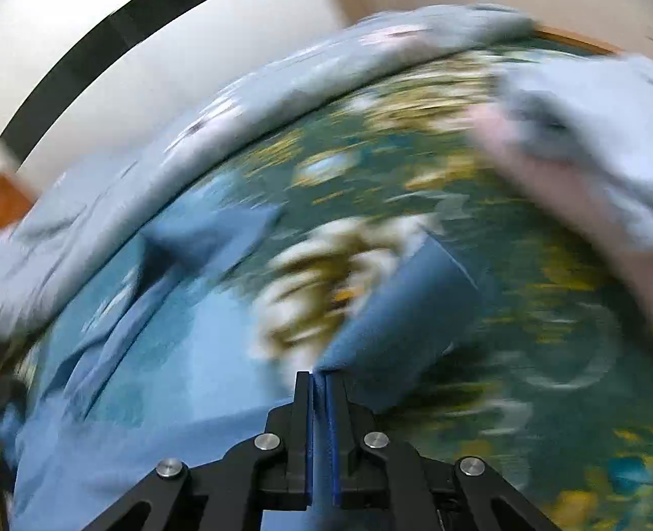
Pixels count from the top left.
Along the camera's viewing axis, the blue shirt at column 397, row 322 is 13 centimetres out.
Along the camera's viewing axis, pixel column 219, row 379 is 23 centimetres out.
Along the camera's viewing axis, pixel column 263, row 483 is 6 centimetres out.
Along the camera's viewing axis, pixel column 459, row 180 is 26 centimetres out.
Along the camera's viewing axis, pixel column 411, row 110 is 38 centimetres out.
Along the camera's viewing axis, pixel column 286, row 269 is 27 centimetres out.
